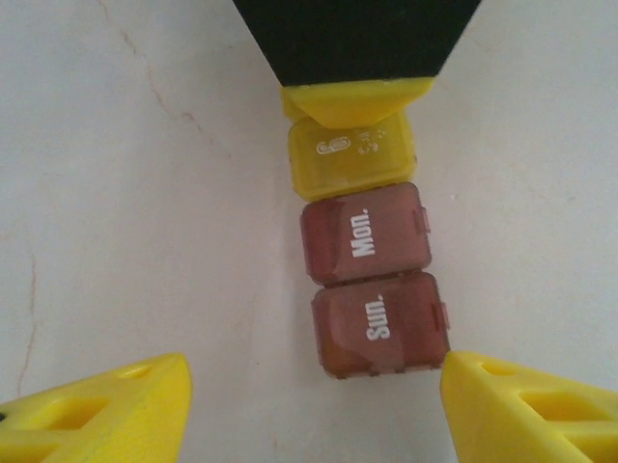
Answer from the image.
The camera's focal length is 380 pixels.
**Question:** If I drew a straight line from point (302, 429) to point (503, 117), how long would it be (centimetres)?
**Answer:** 13.6

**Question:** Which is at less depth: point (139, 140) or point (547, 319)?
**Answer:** point (547, 319)

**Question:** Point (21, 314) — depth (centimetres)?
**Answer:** 18.6

